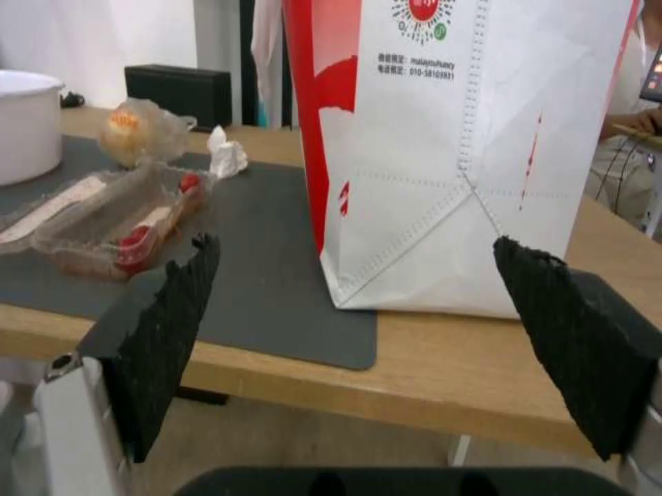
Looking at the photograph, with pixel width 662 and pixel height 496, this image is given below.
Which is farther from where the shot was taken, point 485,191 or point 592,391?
point 485,191

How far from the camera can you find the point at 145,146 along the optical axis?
0.520 m

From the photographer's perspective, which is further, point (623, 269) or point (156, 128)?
point (156, 128)

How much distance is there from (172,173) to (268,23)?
233 millimetres

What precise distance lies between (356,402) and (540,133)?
0.212 m

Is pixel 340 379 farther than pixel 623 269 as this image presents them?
No

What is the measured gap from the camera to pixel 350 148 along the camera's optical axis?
266 millimetres

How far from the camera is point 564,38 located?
0.241 metres

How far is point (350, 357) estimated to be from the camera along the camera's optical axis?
0.270 m

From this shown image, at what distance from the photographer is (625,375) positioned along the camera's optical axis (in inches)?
2.92

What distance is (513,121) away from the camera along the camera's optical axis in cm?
25.5

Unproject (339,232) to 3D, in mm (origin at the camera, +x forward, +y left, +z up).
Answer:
(289, -7, 9)

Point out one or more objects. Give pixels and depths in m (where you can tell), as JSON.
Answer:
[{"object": "takeout bag", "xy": [442, 137], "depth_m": 0.257}, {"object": "round red logo", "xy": [422, 13]}]

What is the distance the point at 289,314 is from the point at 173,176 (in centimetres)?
26.9

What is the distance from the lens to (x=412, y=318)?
0.313 meters

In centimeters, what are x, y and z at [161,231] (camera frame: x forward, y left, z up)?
(34.8, 17.8, 1.1)

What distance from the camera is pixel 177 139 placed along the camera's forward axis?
54.9 cm

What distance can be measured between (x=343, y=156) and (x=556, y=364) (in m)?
0.202
